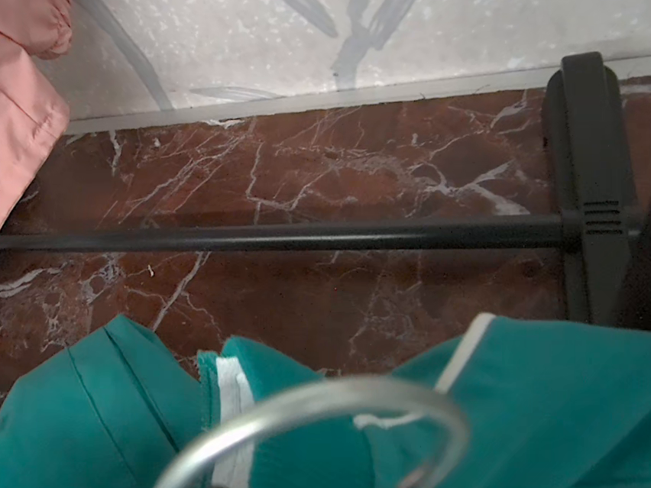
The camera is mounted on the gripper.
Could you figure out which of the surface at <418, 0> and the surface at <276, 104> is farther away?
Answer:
It's the surface at <276, 104>.
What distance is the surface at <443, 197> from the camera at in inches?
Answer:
15.7 inches.
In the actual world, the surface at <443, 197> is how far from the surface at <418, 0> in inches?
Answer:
Straight line: 5.5 inches.
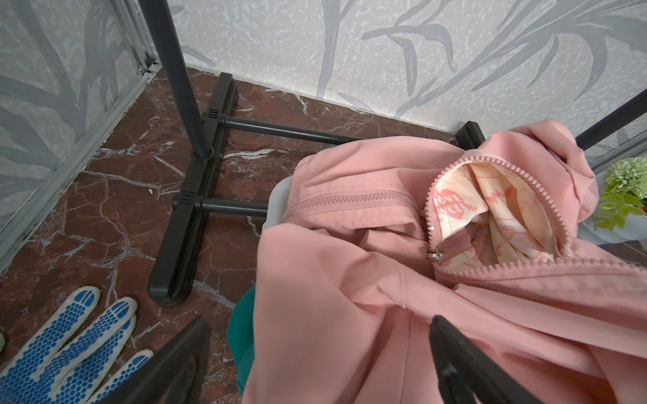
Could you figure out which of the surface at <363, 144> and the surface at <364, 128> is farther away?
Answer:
It's the surface at <364, 128>.
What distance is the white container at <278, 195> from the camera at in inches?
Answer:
9.4 inches.
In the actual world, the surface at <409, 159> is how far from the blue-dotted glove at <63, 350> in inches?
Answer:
Straight line: 15.4 inches.
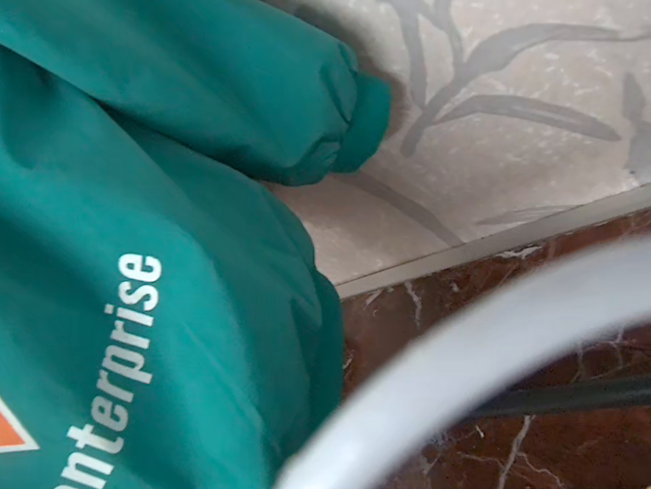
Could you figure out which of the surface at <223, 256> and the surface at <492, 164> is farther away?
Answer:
It's the surface at <492, 164>.
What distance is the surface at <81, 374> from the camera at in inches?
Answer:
10.1 inches.
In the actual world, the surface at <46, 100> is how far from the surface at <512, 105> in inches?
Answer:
Straight line: 12.5 inches.
